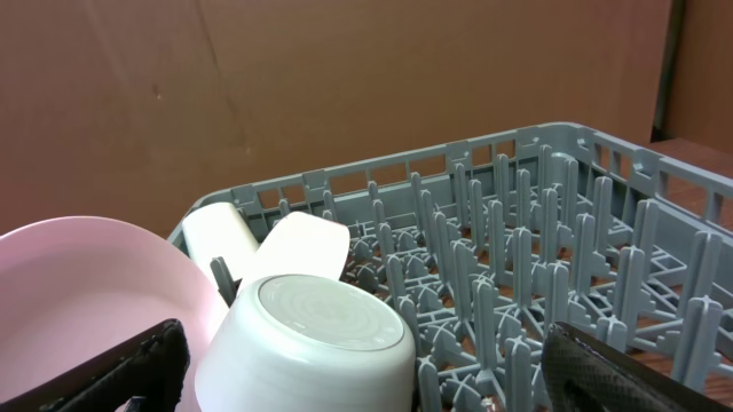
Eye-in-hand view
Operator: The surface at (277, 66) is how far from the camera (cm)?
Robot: Roughly 54.6 cm.
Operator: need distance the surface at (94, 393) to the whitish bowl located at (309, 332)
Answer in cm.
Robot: About 11.2 cm apart.
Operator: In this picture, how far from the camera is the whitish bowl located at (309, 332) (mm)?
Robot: Roughly 171 mm.
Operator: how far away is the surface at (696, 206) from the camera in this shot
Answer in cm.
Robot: About 33.2 cm.
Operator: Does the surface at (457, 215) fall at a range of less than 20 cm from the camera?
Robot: No
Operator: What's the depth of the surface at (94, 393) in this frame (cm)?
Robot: It's 6.4 cm away.
